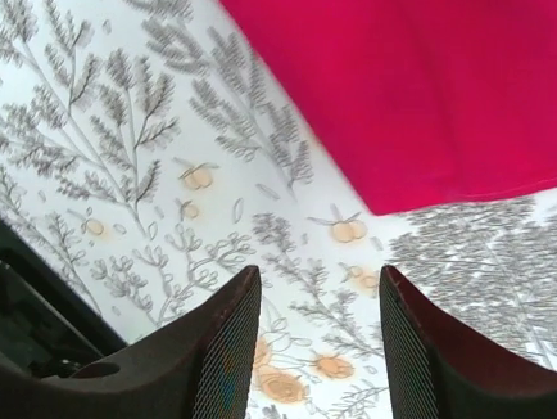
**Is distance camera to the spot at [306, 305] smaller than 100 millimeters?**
nope

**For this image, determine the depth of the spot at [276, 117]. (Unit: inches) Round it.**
8 inches

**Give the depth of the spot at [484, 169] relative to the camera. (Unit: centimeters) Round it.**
18 centimeters

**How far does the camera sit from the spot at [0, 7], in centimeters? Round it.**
20 centimeters

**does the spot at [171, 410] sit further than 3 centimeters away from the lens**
yep

